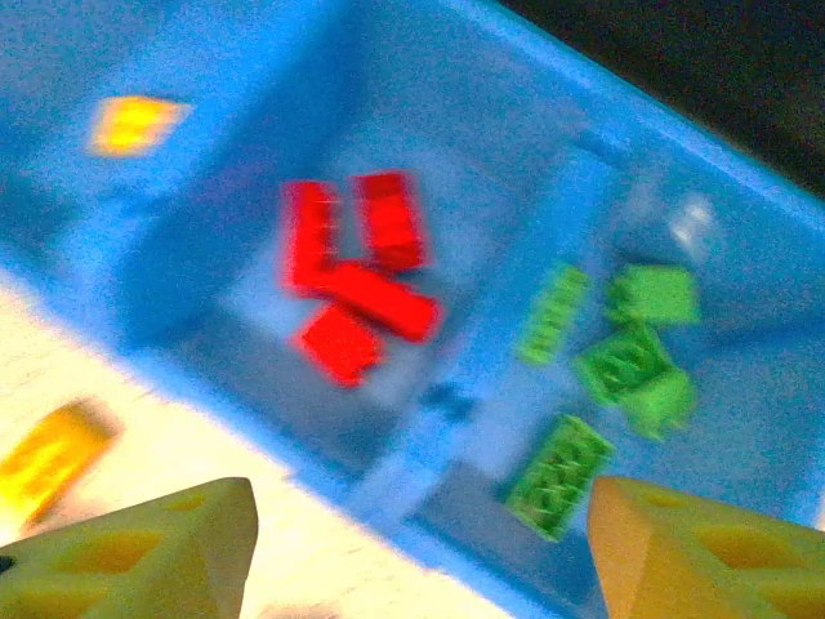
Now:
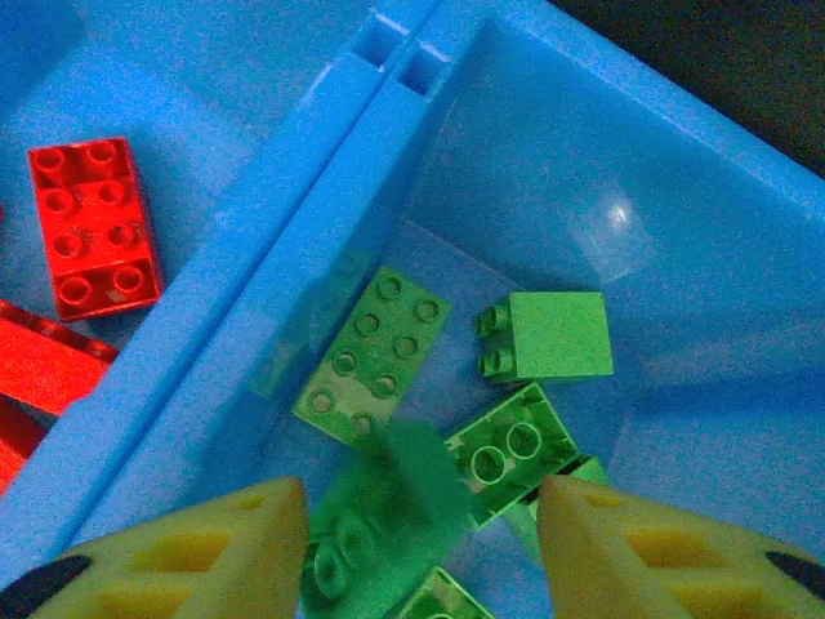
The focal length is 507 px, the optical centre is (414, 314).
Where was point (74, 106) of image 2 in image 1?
[368, 148]
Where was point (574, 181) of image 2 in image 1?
[682, 206]
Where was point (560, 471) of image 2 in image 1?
[659, 378]
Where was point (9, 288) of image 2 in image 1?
[340, 254]
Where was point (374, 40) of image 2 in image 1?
[591, 141]
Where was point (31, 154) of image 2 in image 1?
[362, 179]
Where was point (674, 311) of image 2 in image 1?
[739, 284]
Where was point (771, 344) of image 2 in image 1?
[797, 304]
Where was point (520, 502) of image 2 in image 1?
[634, 393]
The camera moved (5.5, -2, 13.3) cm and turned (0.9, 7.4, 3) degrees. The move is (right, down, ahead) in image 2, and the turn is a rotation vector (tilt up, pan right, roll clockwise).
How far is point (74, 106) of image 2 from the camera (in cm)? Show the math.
Match in image 1: (368, 148)
Lens distortion: small
Corrected for the turn = (368, 148) rotated by (-0.9, -7.4, -3) degrees = (293, 158)
Disparity in x = 293 − 74 = 219 px
Pixels from centre = 293 − 414 = -121 px
Depth = (focal length × move right − pixels from centre × move ahead) / disparity = (507 × 5.5 − (-121) × 13.3) / 219 = (2788.5 − (-1609.3)) / 219 = 4397.8 / 219 = 20.1 cm
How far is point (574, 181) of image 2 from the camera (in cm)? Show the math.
Match in image 1: (682, 206)
Lens distortion: small
Corrected for the turn = (682, 206) rotated by (-0.9, -7.4, -3) degrees = (597, 209)
Disparity in y = 209 − 181 = 28 px
Pixels from centre = 209 − 314 = -105 px
Depth = (focal length × move down − pixels from centre × move ahead) / disparity = (507 × (-2) − (-105) × 13.3) / 28 = (-1014 − (-1396.5)) / 28 = 382.5 / 28 = 13.7 cm
